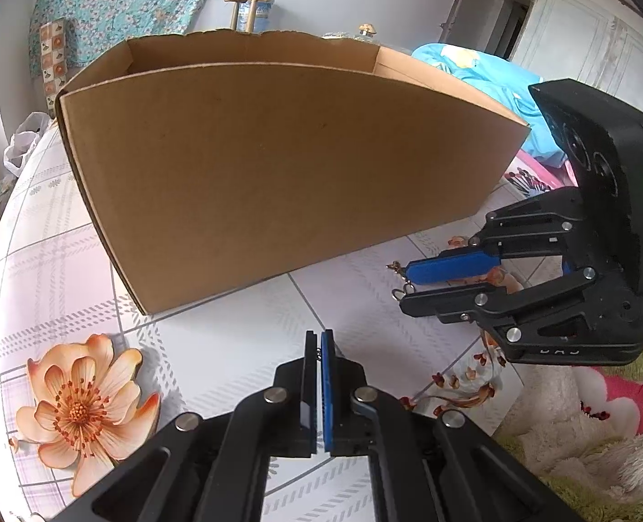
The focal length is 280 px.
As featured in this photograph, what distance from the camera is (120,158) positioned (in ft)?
0.198

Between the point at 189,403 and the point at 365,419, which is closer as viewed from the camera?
the point at 365,419

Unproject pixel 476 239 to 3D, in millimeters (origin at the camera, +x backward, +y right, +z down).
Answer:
(-138, 86, -13)

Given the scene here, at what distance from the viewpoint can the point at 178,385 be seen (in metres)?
0.106

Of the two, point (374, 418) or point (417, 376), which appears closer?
point (374, 418)

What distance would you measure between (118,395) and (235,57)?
0.293m

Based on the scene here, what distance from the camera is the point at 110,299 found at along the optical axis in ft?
0.396

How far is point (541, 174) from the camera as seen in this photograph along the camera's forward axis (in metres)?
0.404

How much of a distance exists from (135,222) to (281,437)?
83 millimetres

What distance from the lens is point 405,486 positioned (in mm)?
43

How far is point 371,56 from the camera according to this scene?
281 mm

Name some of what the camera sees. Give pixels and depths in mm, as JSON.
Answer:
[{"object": "cardboard box", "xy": [268, 172], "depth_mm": 95}]

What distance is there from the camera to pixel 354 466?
0.325 ft

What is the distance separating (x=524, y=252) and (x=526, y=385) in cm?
9.6

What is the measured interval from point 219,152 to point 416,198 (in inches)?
4.93

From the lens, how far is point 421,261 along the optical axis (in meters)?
0.159

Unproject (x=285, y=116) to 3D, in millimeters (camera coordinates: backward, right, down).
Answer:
(-80, -11, -46)

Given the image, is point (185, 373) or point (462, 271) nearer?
point (185, 373)
